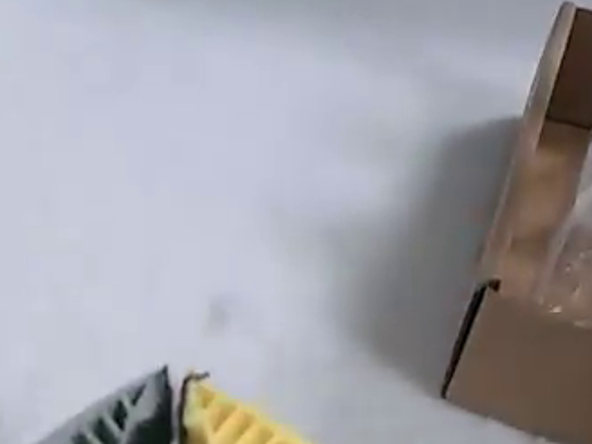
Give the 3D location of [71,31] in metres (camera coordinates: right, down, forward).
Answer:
(-0.100, -0.085, 0.359)

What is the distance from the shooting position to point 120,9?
0.375 m

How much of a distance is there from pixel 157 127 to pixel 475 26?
0.166 meters

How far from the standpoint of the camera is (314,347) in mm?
244

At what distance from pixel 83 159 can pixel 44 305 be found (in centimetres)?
7.1

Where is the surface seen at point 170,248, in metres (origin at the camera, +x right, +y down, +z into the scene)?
(-0.042, 0.009, 0.268)

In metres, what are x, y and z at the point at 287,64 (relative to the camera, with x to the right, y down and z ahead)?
(-0.004, -0.068, 0.354)

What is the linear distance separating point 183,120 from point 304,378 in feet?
0.421

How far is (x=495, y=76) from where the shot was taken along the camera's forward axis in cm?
36.1

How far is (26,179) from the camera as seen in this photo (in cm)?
28.6

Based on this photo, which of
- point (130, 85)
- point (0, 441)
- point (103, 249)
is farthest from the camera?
point (130, 85)

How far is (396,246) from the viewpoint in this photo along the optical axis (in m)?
0.279

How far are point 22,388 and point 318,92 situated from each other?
0.177 m

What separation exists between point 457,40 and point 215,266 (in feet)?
0.590

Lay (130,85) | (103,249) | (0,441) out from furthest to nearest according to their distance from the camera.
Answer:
(130,85) > (103,249) > (0,441)

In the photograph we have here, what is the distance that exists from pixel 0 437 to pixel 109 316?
0.049 m

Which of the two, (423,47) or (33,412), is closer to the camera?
(33,412)

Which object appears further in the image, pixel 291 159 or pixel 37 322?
pixel 291 159

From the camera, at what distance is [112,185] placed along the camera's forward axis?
0.943ft

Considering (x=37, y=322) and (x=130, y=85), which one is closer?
(x=37, y=322)

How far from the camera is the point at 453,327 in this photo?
256mm

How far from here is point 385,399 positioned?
23.4 centimetres

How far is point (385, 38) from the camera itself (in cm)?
37.6
